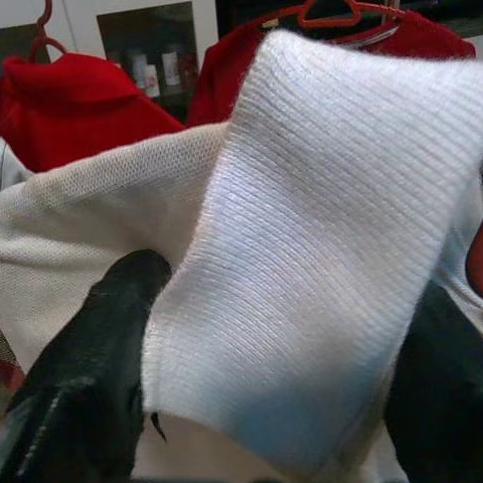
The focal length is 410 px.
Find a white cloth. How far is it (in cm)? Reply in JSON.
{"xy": [338, 168], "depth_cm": 5.9}
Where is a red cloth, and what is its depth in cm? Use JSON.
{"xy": [67, 128], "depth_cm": 50.1}
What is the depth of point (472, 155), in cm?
5.7
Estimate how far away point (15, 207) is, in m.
0.101
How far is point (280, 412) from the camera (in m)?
0.072
